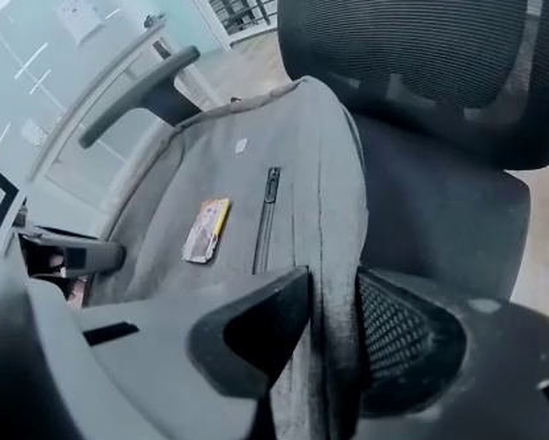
What's the camera's distance to the chair seen at (433, 0)?
(a) 17.0 centimeters
(b) 36.8 centimeters
(c) 7.9 centimeters
(d) 3.6 centimeters
c
How far are pixel (156, 200) and the chair seen at (433, 0) from each other?
(a) 40.6 centimeters
(b) 68.1 centimeters
a
need distance pixel (507, 132) to pixel (170, 206)
(a) 26.8 centimeters
(b) 40.7 centimeters
b
I want to know how far pixel (507, 132) is from the camera.
(a) 7.3 centimeters
(b) 10.7 centimeters
b
What distance is pixel (252, 24) from the camera at?
(a) 209.0 centimeters
(b) 438.1 centimeters
a
Pixel (454, 209) and pixel (170, 206): which is further from the camera?
(a) pixel (454, 209)
(b) pixel (170, 206)
b
